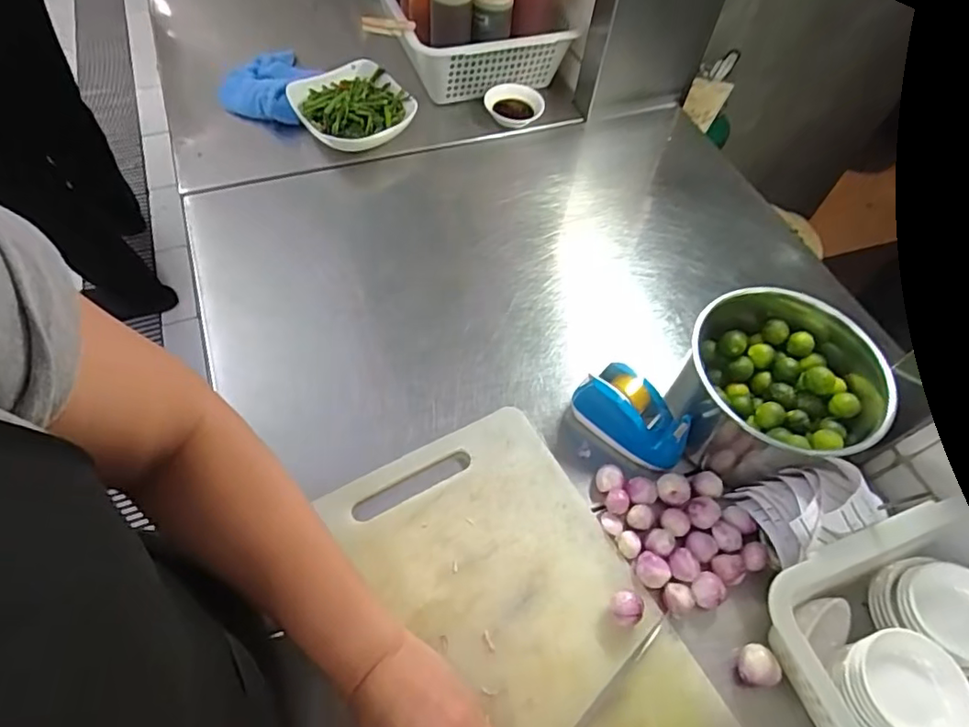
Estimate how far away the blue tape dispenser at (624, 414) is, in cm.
54.9
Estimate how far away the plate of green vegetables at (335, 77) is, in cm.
76.8
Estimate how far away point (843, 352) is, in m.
0.484
